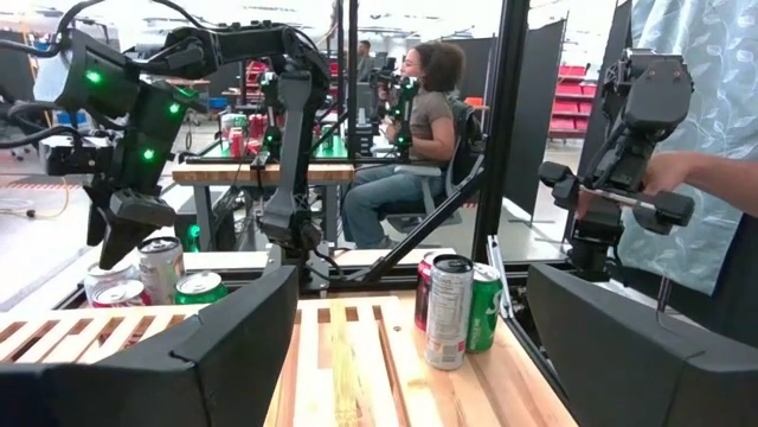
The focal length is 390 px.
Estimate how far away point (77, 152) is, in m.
0.38
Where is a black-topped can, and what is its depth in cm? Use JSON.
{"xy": [451, 292], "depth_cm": 50.6}
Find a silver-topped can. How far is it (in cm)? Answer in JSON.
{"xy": [161, 254], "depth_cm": 53.5}
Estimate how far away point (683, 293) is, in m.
2.29
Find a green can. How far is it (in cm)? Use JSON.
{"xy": [488, 285], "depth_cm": 54.8}
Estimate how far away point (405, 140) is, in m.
2.01
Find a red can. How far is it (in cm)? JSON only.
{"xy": [124, 294], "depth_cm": 48.5}
